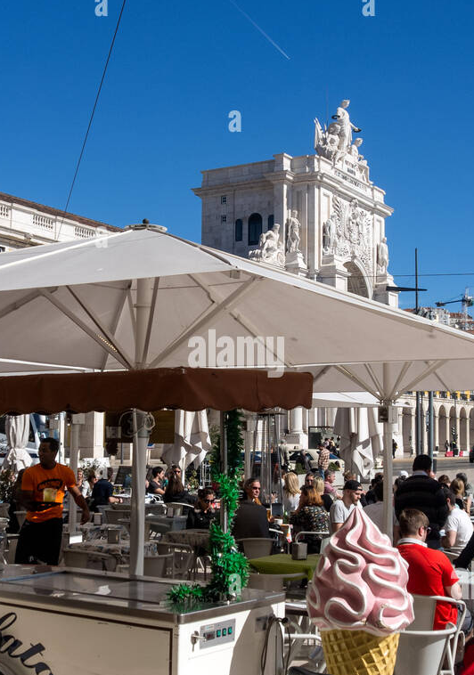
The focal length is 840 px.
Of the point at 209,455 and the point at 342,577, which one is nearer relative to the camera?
the point at 342,577

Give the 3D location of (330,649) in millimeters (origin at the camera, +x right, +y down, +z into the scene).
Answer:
(448, 1501, 3948)

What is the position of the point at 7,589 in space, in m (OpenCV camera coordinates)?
(-1.20, 1.31, 4.30)

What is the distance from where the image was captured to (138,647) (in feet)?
12.1

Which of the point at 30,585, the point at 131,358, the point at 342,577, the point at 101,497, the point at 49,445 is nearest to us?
the point at 342,577

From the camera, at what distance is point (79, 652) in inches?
153

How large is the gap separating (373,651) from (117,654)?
1199 millimetres

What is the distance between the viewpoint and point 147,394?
4.27 metres

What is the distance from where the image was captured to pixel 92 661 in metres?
3.84

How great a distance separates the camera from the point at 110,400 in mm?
4370

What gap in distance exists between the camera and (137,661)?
12.1 feet

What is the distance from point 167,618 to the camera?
3.63m

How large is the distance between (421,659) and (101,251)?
3067 mm

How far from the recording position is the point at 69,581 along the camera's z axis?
186 inches

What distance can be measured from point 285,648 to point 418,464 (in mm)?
4748

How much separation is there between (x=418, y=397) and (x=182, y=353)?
31.5 m

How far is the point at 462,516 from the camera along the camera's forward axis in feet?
28.3

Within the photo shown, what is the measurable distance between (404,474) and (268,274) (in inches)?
380

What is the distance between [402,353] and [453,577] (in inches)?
60.0

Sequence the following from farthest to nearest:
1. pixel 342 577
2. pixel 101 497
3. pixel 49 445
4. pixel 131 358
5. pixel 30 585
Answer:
pixel 101 497 > pixel 49 445 > pixel 131 358 > pixel 30 585 > pixel 342 577

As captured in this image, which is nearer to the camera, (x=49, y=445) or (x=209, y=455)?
(x=209, y=455)

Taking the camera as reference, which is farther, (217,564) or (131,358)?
(131,358)

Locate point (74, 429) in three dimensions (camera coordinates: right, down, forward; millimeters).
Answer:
(-2441, 1390, 12550)
